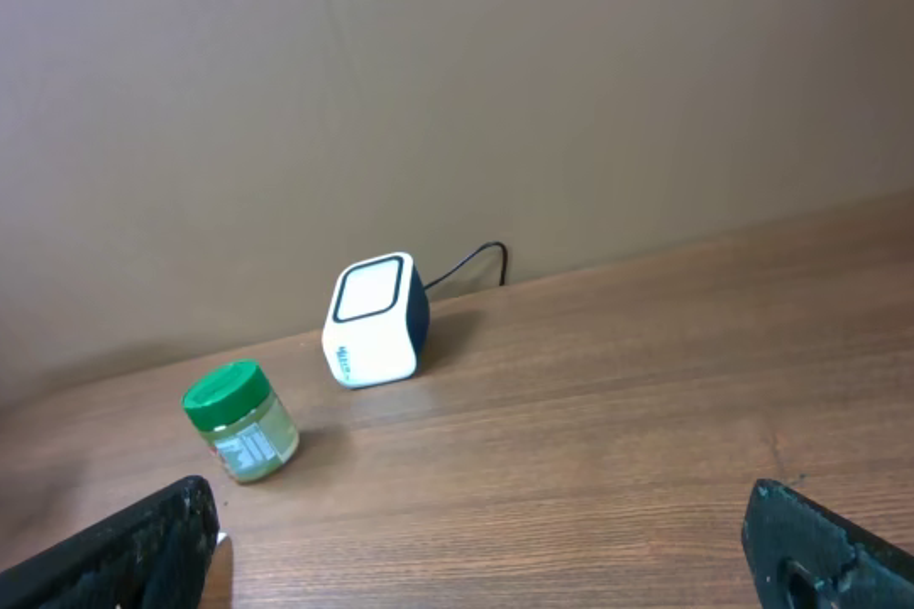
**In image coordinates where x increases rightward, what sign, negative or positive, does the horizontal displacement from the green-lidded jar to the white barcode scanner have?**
positive

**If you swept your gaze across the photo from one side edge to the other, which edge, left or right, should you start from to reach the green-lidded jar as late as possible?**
right

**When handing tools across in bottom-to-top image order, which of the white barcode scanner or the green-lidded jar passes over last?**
the white barcode scanner

